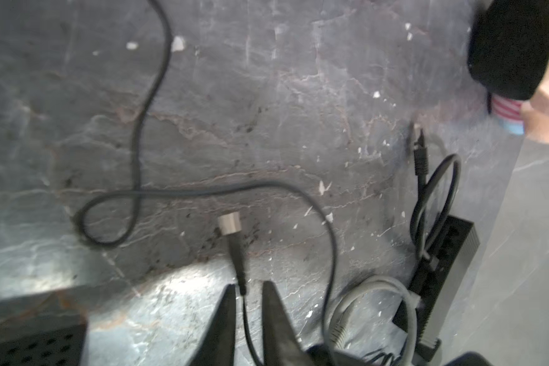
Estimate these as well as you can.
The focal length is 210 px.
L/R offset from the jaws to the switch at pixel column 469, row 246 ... Right by 26.1 centimetres
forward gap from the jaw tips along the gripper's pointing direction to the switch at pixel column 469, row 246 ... 12.2 centimetres
